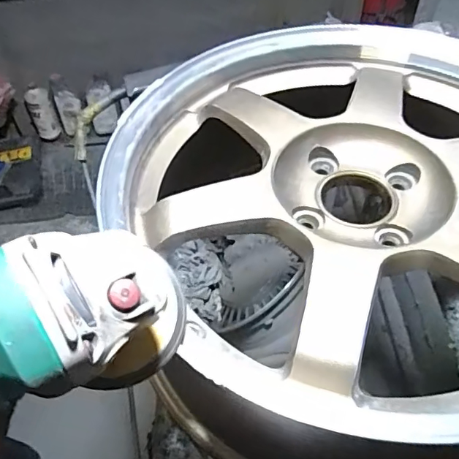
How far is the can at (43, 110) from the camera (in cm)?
173.4
